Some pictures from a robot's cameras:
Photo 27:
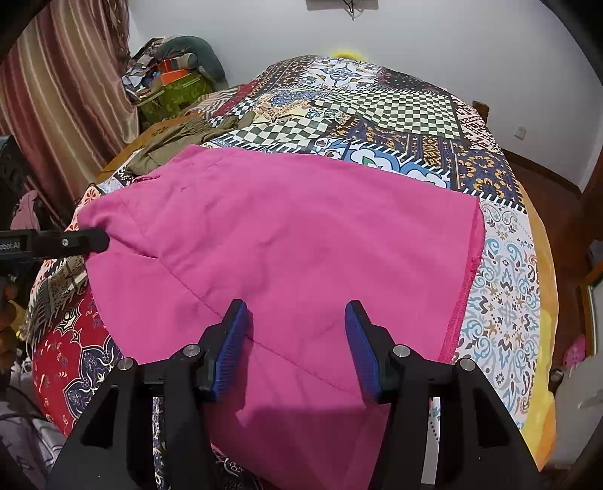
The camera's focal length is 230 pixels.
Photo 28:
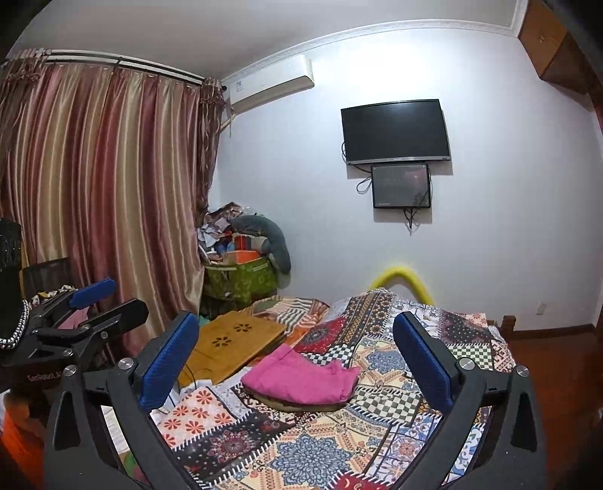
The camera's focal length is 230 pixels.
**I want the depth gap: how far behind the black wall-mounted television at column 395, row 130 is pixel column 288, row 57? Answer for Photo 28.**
By about 10 inches.

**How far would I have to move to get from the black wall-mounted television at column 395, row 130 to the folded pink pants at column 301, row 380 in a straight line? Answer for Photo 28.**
Roughly 59 inches in a straight line.

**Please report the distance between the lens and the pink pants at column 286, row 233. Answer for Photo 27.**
6 inches or so.

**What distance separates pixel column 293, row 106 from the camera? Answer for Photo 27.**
14 inches, roughly.

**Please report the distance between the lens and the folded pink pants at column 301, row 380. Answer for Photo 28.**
19 inches from the camera.

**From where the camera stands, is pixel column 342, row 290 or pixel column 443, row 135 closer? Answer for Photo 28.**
Pixel column 443, row 135, by the look of it.

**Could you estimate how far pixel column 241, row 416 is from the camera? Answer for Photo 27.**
The camera is 3 inches from pixel column 241, row 416.

